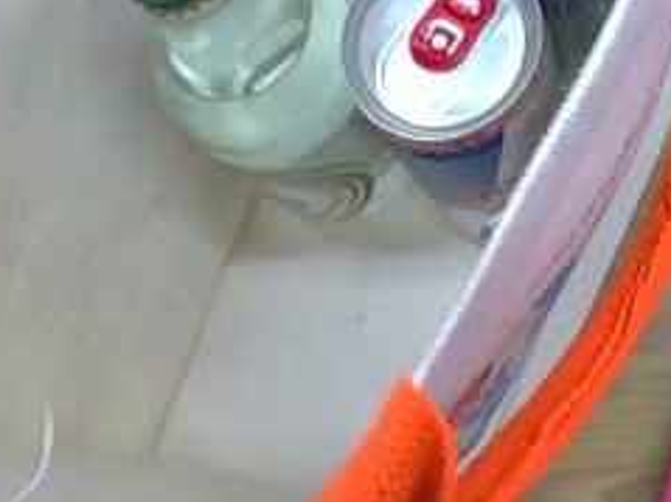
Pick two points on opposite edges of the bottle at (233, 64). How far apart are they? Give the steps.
Real size ≈ 5.3 cm
Edges: (161, 89), (340, 29)
Size in the image = √((340 − 161)² + (89 − 29)²) = 189 px
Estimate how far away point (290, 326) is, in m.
0.418
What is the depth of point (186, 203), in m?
0.392
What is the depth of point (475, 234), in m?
0.388
